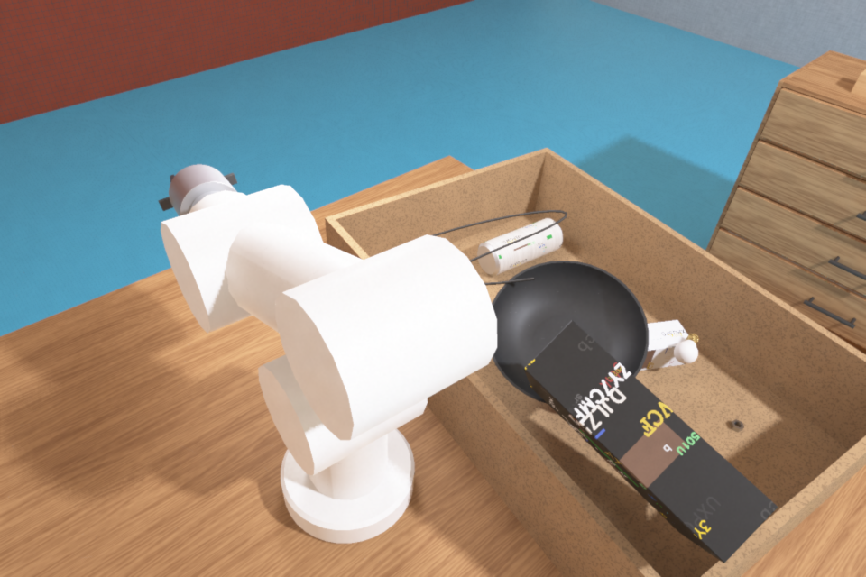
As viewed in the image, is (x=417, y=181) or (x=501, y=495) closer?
(x=501, y=495)

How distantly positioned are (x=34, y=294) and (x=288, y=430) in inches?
60.63

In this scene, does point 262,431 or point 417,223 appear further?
point 417,223

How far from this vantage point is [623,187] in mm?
2301

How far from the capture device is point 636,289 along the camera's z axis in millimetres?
929

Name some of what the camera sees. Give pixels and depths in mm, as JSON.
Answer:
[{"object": "can", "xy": [520, 249], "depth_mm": 919}, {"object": "bulb", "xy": [686, 350], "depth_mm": 760}]

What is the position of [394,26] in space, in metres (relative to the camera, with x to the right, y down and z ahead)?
(-0.217, -1.480, 3.474)

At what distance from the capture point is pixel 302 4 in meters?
3.074

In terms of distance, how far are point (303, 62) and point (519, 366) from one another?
2.708 metres

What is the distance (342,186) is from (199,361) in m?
1.501

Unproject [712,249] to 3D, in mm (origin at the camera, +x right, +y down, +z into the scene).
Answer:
(775, -109, 1708)

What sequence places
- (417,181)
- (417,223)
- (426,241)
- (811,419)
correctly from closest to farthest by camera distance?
1. (426,241)
2. (811,419)
3. (417,223)
4. (417,181)

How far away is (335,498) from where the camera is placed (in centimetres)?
61.3

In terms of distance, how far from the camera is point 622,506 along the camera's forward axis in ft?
2.166

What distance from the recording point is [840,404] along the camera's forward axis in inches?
28.29

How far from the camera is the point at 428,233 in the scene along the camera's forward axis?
95.0 centimetres

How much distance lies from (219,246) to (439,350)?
0.772 feet

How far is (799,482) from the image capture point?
2.273 ft
